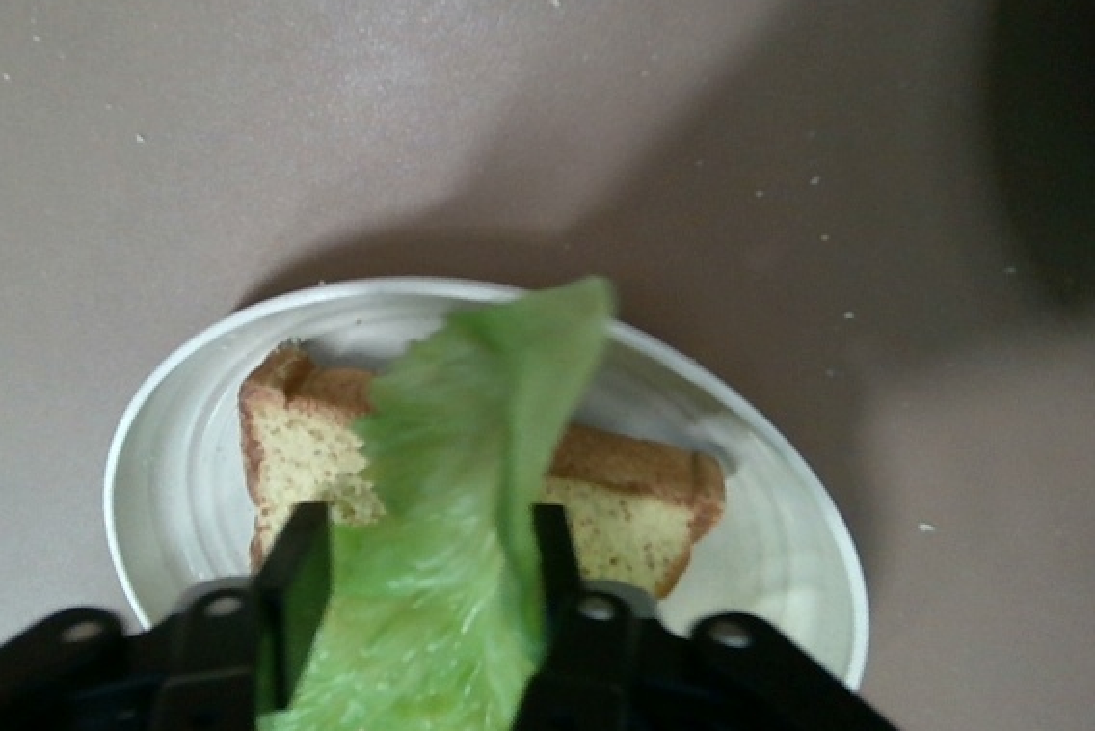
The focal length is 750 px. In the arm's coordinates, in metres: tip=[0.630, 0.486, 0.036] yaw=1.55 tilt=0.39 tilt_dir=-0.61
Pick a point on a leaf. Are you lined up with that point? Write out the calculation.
Leaf: pixel (459, 467)
Where the gripper would land: (434, 545)
Offset right in the image ≈ 0.004 m
Offset up in the image ≈ 0.016 m
Image right, in the arm's axes = (cos(yaw), sin(yaw)) = (cos(1.55), sin(1.55)) = (0.021, 1.000)
Image up, in the arm's axes = (-sin(yaw), cos(yaw)) = (-1.000, 0.021)
Move = offset right · image right + offset up · image up = 0.004 · (0.021, 1.000) + 0.016 · (-1.000, 0.021) = (-0.016, 0.004) m
Goal = tip + move = (0.630, 0.486) + (-0.016, 0.004) = (0.614, 0.490) m
Distance to move = √((-0.016)² + 0.004²) = 0.016 m
Lined up (within 0.02 m)? 0.016 < 0.02, so yes
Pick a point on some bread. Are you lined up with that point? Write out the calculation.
Bread: pixel (644, 514)
Where the gripper would land: (434, 545)
Offset right in the image ≈ 0.045 m
Offset up in the image ≈ 0.002 m
Image right, in the arm's axes = (cos(yaw), sin(yaw)) = (cos(1.55), sin(1.55)) = (0.021, 1.000)
Image up, in the arm's axes = (-sin(yaw), cos(yaw)) = (-1.000, 0.021)
Move = offset right · image right + offset up · image up = 0.045 · (0.021, 1.000) + 0.002 · (-1.000, 0.021) = (-0.001, 0.045) m
Goal = tip + move = (0.630, 0.486) + (-0.001, 0.045) = (0.629, 0.531) m
Distance to move = √((-0.001)² + 0.045²) = 0.045 m
Lined up (within 0.02 m)? 0.045 ≥ 0.02, so no
